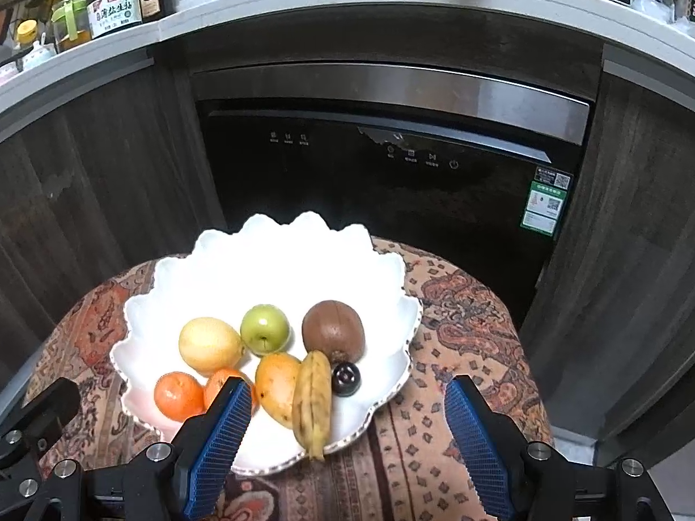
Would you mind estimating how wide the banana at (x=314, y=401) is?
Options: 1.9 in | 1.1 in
1.1 in
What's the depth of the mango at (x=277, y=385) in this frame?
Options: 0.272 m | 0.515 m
0.272 m
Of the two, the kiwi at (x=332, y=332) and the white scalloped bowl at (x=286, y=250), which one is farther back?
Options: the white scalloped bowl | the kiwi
the white scalloped bowl
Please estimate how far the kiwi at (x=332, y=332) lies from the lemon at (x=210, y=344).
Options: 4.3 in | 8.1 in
4.3 in
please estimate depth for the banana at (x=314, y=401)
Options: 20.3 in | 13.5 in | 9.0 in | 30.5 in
9.0 in
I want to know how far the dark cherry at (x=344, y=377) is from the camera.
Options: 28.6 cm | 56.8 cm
28.6 cm
